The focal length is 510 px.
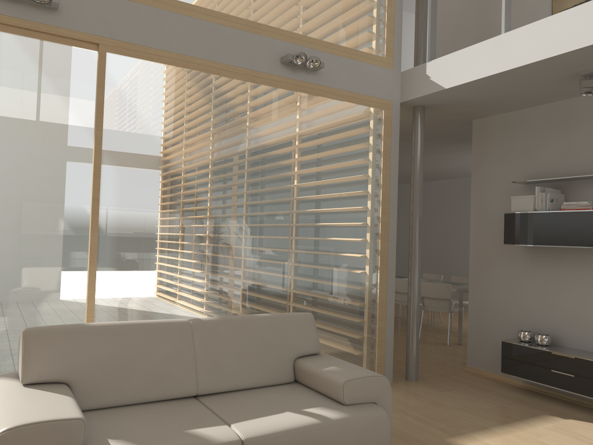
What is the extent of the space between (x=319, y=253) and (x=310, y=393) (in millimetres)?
1614

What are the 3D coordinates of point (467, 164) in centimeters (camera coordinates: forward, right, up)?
(874, 290, 98)

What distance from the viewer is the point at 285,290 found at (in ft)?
14.1

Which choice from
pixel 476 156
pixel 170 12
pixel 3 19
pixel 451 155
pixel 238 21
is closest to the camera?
pixel 3 19

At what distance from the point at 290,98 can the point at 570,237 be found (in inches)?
103

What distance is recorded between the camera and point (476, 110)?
5183 millimetres

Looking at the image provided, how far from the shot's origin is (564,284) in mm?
4639

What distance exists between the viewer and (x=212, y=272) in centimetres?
397

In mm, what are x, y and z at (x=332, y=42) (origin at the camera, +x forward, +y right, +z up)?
(4586, 323, 1611)

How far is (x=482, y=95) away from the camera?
4.67 metres

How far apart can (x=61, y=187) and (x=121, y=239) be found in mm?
522

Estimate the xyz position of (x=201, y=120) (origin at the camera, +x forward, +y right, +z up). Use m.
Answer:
(3.94, -0.73, 0.78)

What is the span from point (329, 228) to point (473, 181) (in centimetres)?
198

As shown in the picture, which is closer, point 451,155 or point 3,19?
point 3,19

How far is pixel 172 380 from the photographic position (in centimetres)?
285

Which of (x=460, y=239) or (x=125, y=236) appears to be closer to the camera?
(x=125, y=236)

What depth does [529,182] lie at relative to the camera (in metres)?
4.82

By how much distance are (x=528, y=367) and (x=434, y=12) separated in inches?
132

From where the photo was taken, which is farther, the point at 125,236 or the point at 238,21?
the point at 238,21

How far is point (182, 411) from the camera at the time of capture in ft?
8.82

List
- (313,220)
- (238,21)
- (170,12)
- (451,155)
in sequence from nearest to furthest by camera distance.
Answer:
(170,12) → (238,21) → (313,220) → (451,155)

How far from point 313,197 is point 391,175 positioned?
918 millimetres

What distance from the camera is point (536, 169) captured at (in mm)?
4926
